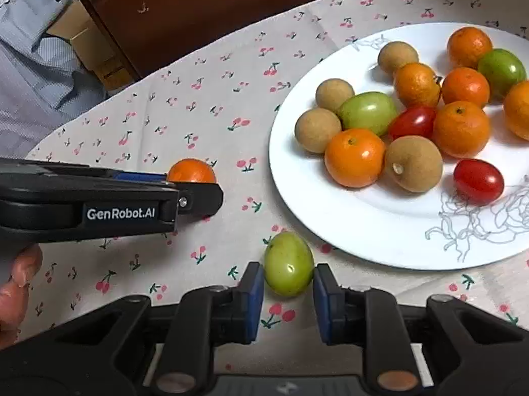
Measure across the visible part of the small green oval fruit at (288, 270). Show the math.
Physical size ≈ 2.8 cm
Endpoints: (288, 231), (288, 297)
Apparent size = 297 − 231 = 66 px
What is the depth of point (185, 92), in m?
0.35
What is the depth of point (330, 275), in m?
0.13
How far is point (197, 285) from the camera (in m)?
0.21
